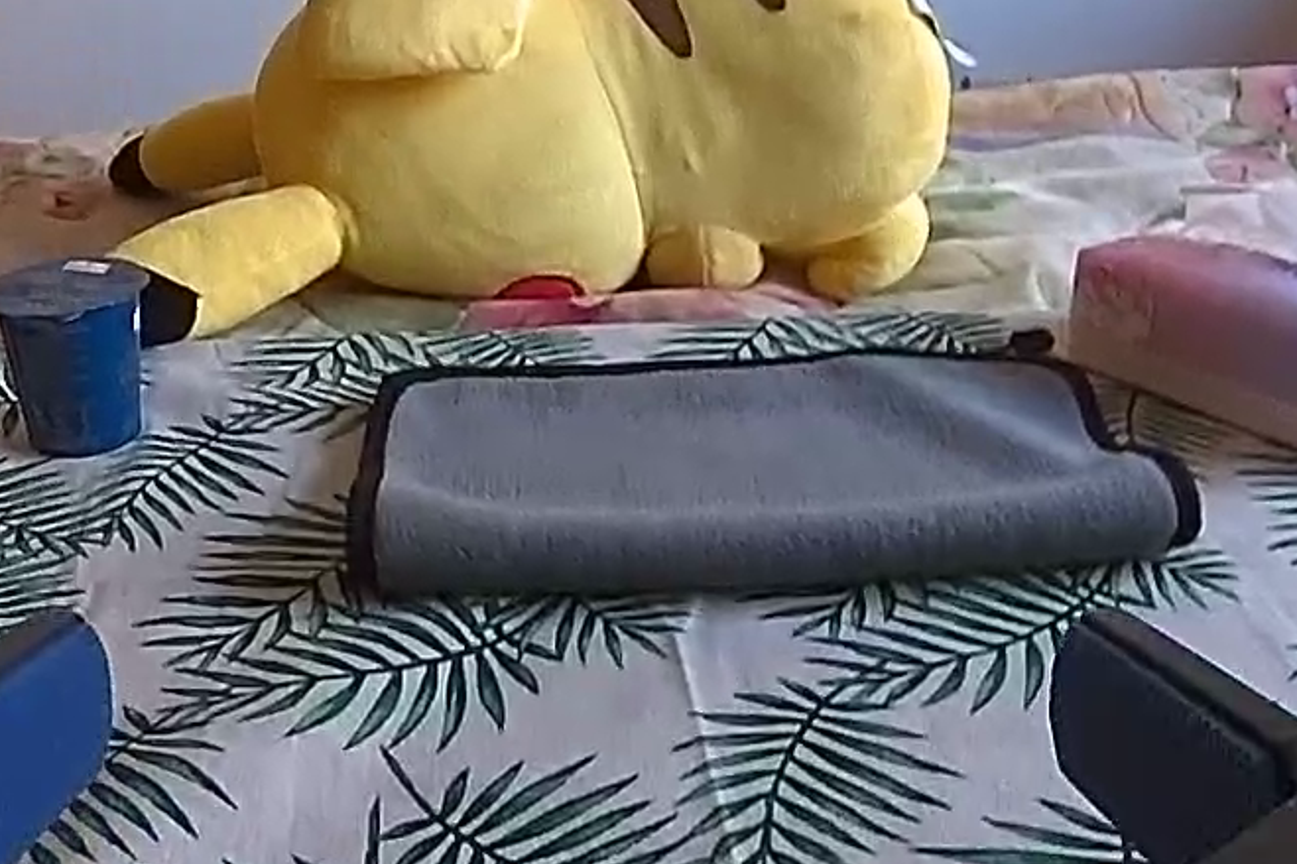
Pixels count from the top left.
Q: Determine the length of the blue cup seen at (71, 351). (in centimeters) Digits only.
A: 7.5
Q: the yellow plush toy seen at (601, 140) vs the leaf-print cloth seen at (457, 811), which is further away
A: yellow plush toy
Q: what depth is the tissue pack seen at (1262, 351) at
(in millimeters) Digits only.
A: 533
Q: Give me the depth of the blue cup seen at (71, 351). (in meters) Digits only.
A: 0.517
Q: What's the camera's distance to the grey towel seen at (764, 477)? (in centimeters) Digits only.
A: 49.6
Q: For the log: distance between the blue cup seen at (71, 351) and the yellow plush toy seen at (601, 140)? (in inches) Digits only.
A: 11.8
